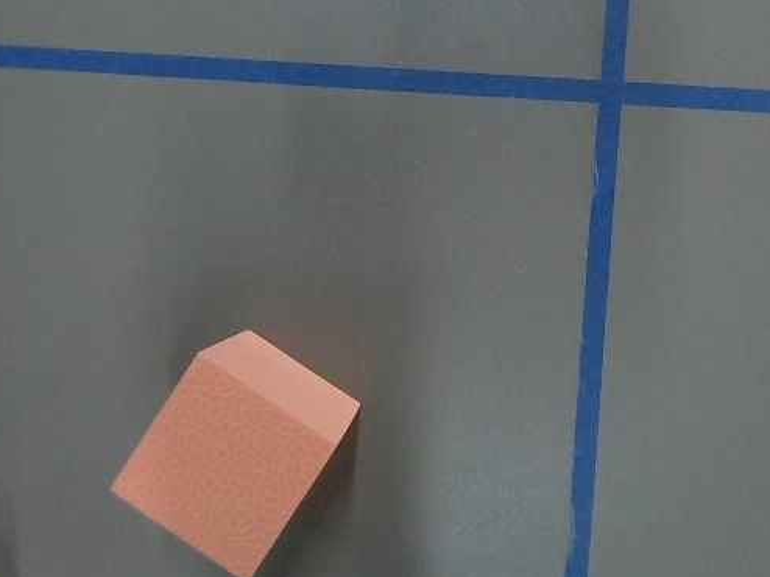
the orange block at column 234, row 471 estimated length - 3.3 inches.
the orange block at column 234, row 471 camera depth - 9.9 inches.
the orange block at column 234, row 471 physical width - 2.3 inches.
